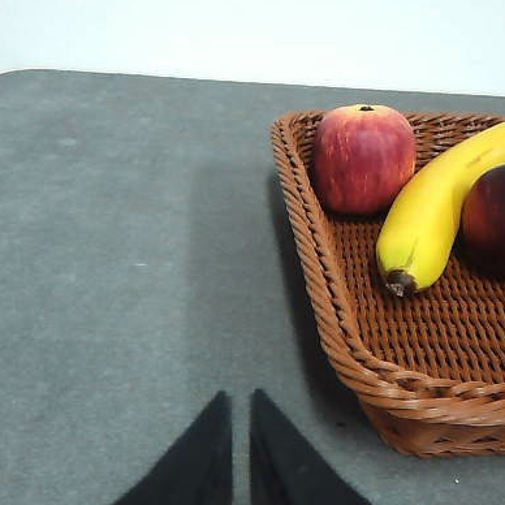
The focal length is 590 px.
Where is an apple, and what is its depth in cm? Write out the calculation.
Position in the image: (366, 142)
Endpoints: (364, 104), (364, 214)
Span in pixels = 214 - 104 = 110 px
True span ~ 7.1 cm
Distance from the camera = focal length * true span / span in pixels = 590 * 7.1 / 110 = 38.1 cm
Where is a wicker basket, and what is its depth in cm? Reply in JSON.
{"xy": [479, 363], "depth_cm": 29.5}
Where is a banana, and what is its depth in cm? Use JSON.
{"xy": [421, 225], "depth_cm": 33.0}
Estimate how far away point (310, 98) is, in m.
0.668
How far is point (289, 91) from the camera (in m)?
0.686
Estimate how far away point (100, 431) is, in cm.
25.6
